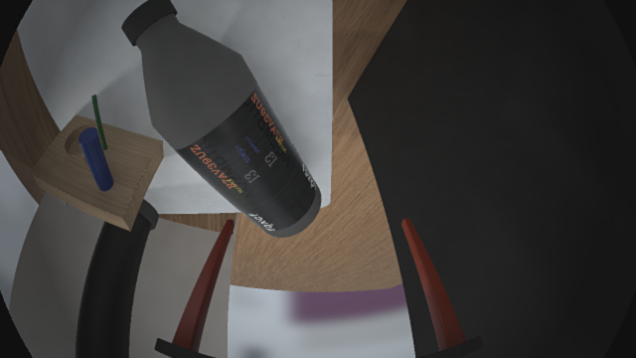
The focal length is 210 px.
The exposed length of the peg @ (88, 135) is 53 millimetres.
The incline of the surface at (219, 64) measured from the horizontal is 69°.
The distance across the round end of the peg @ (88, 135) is 16 millimetres.
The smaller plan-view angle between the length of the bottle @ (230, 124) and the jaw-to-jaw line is 71°.
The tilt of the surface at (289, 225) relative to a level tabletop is 17°.
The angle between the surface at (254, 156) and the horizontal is 40°.
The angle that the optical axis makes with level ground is 40°.
